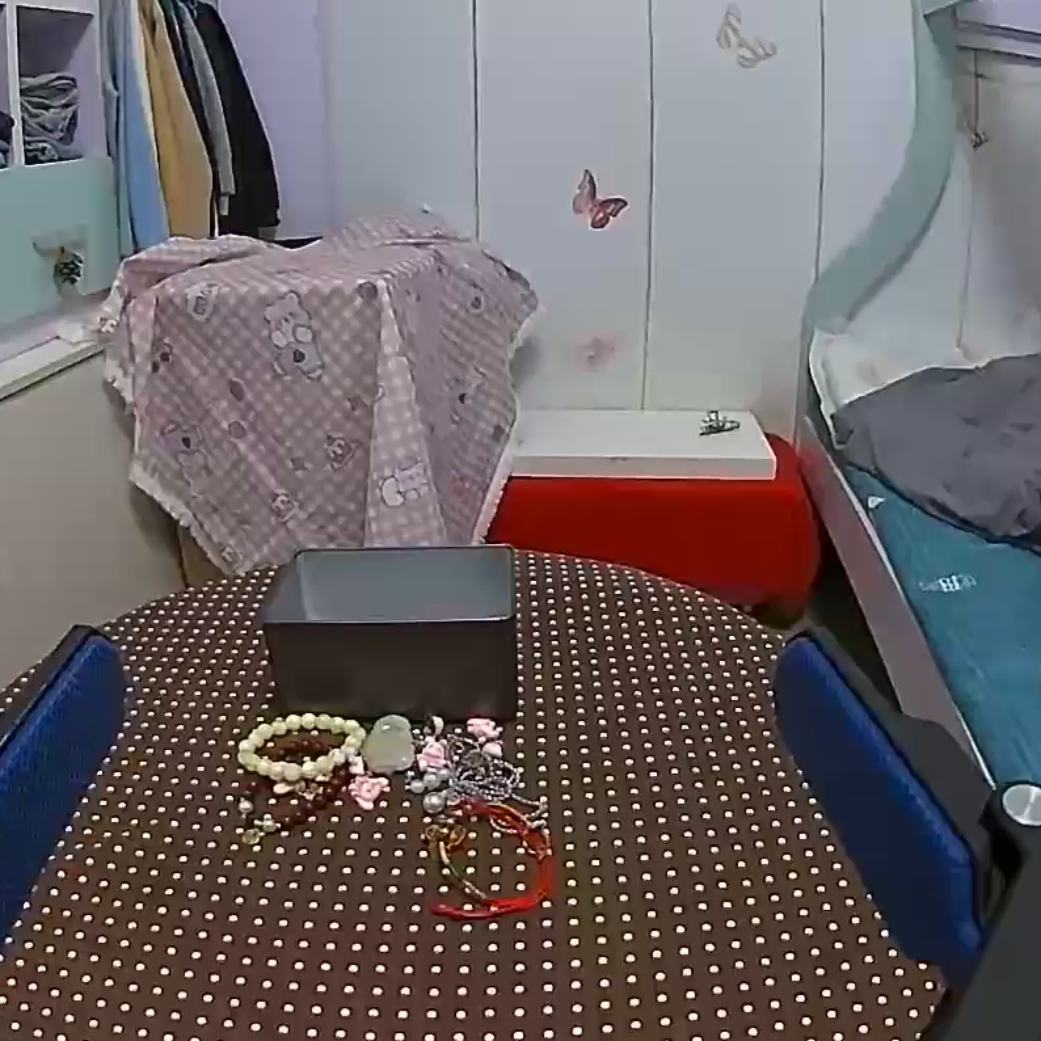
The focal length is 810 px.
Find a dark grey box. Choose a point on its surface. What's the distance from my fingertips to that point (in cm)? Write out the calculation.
Where the fingertips would meet: at (449, 632), depth ~ 12.9 cm
Dark grey box: at (370, 633), depth ~ 42.9 cm
Ahead = object depth - fingertip depth = 42.9 - 12.9 = 30.0 cm
Right of the fingertips ~ -4.1 cm
Down from the fingertips ~ 8.6 cm
Distance = sqrt(ahead**2 + right**2 + down**2) = sqrt(30.0**2 + (-4.1)**2 + 8.6**2) = 31.5 cm
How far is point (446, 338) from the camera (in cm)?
145.4
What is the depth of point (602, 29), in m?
1.635
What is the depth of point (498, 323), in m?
1.643
